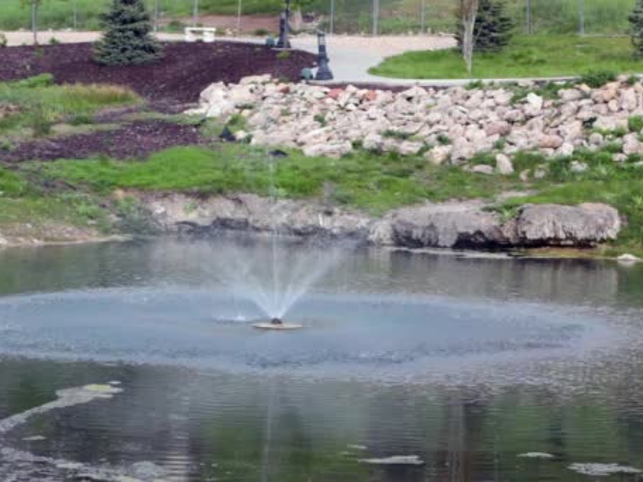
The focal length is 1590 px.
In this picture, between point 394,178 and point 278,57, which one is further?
point 278,57

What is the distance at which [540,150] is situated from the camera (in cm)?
4647

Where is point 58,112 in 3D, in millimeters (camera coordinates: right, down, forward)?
(-8897, -4365, 53797)

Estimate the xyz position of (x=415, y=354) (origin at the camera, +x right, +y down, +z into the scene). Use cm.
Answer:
(168, 204, 2857)

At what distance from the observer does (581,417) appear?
78.8 ft

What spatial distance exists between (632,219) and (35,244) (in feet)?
51.9

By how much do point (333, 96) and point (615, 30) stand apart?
974 inches

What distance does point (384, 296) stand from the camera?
34977 mm

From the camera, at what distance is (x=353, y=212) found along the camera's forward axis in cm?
4419

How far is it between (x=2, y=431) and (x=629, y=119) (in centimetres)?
2916

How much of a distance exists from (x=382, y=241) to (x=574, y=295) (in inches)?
336

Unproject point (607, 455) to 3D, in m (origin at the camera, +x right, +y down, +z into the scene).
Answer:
(3.91, 2.94, 21.79)

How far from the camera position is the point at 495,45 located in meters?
64.5

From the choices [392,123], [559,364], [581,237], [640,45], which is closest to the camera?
[559,364]

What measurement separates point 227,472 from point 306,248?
2184 cm

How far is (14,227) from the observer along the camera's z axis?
138 ft

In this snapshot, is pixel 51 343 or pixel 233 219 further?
pixel 233 219

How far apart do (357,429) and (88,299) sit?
12.2 meters

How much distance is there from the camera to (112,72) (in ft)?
201

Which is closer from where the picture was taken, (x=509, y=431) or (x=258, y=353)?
(x=509, y=431)

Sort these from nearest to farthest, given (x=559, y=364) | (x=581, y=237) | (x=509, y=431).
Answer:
(x=509, y=431)
(x=559, y=364)
(x=581, y=237)

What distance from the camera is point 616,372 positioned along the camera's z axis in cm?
2736

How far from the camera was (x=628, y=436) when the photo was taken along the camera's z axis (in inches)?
903
